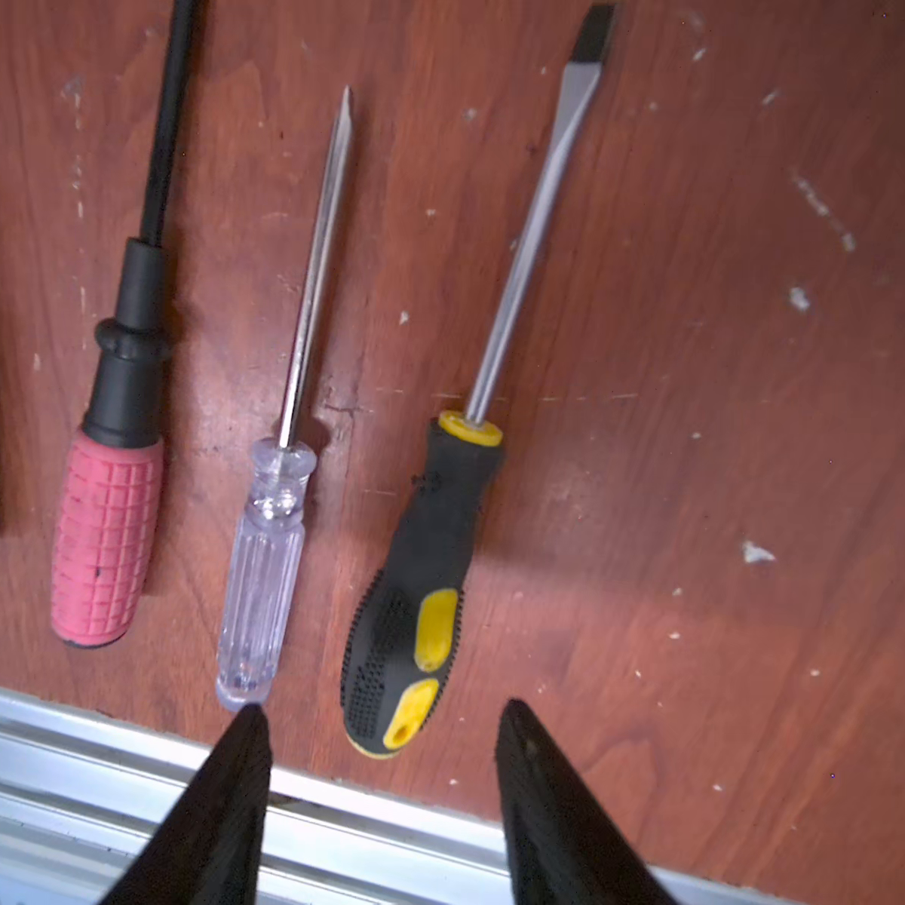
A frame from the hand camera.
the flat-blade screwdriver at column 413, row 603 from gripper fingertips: 3 centimeters
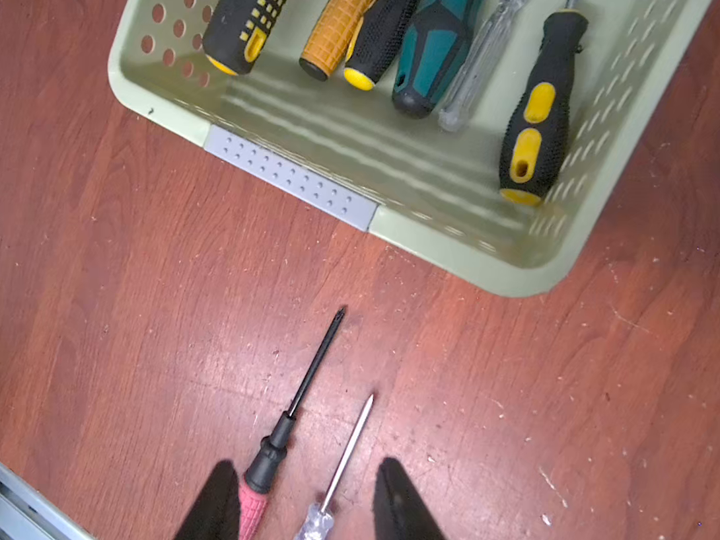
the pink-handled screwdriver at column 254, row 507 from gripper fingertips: 18 centimeters
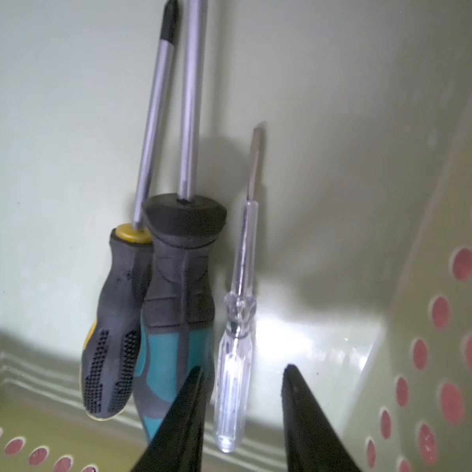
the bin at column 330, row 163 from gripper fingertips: 8 centimeters
